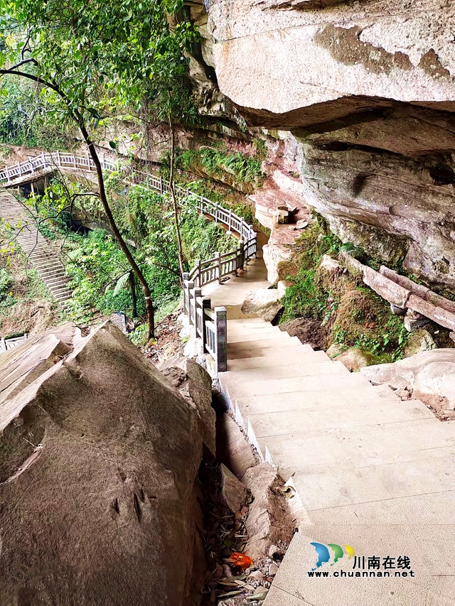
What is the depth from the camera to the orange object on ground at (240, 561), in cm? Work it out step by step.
Edge pixels: (230, 554), (252, 565)
Actual size across the view ≈ 17.0 cm
Size in pixels = √((252 − 230)² + (565 − 554)²) = 25 px
Focal length ≈ 390 px
Distance = focal length × actual size ÷ size in pixels = 390 × 17.0 ÷ 25 = 265.2 cm
